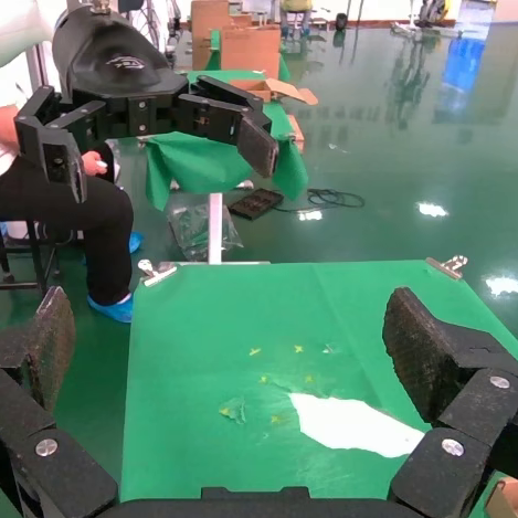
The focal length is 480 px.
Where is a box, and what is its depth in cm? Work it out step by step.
Location: (249, 43)
Opposite edges: (221, 49), (279, 51)
Size in pixels = √((279 - 221)² + (51 - 49)²) = 58 px
True size ≈ 30.2 cm
Distance = focal length × true size / size in pixels = 480 × 30.2 / 58 = 249.9 cm
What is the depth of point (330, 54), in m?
5.193
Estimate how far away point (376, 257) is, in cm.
217.9
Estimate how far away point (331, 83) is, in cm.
442.2
